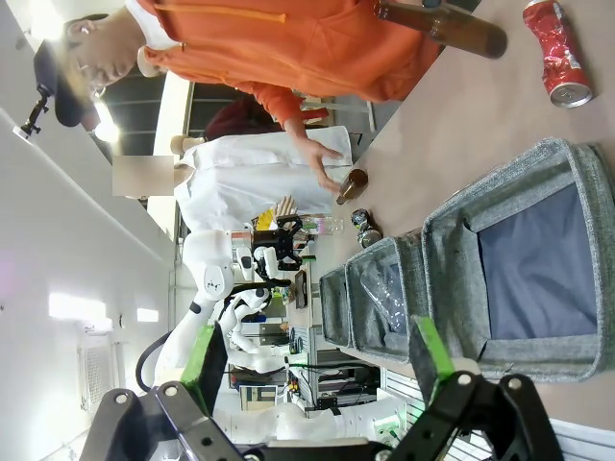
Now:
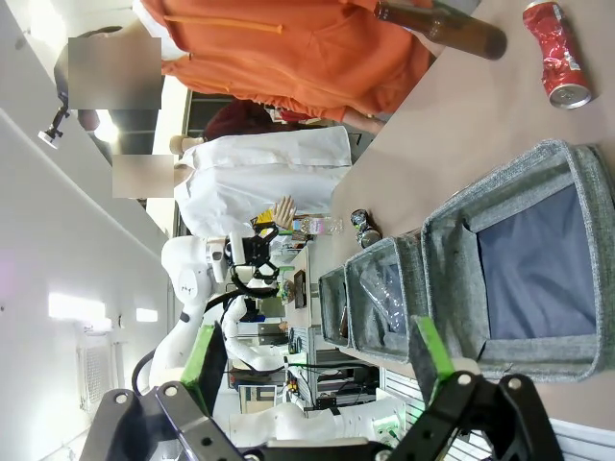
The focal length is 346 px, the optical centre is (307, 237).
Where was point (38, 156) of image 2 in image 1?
[39, 156]
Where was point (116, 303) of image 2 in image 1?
[117, 304]
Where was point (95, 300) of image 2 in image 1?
[96, 300]
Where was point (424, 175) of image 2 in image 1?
[424, 174]
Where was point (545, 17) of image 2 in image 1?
[545, 16]
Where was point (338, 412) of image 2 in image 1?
[339, 412]
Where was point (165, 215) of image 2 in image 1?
[166, 216]
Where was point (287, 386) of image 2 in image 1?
[288, 386]
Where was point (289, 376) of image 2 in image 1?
[290, 377]
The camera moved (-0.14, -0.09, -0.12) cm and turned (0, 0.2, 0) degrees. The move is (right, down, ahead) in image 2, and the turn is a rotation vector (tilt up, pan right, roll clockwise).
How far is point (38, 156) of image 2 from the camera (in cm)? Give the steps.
Match in image 1: (39, 156)
Lens distortion: too large to triangulate
Depth ≈ 194.6 cm
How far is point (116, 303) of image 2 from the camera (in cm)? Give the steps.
Match in image 1: (117, 304)
Lens distortion: too large to triangulate
Depth ≈ 323.2 cm
